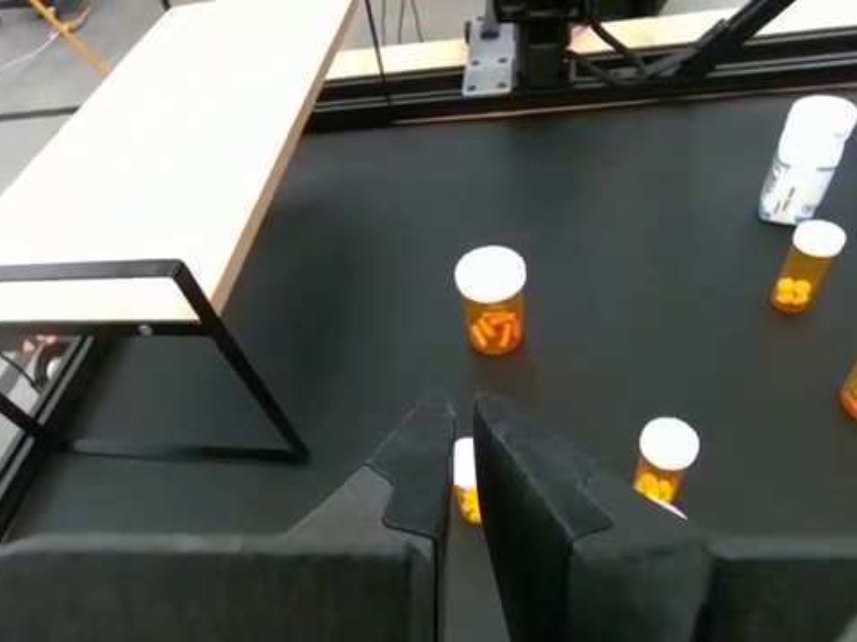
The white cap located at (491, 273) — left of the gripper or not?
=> no
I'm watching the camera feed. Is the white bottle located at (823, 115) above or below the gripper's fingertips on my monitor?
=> above
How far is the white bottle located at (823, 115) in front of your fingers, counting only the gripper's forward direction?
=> 320 millimeters
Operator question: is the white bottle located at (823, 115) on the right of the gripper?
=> yes
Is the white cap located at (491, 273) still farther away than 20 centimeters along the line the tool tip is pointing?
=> yes
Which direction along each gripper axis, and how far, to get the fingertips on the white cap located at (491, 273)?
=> right by 44 millimeters, down by 39 millimeters and forward by 266 millimeters
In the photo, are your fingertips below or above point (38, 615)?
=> above
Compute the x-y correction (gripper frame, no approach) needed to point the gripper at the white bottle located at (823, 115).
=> right by 273 millimeters and up by 59 millimeters
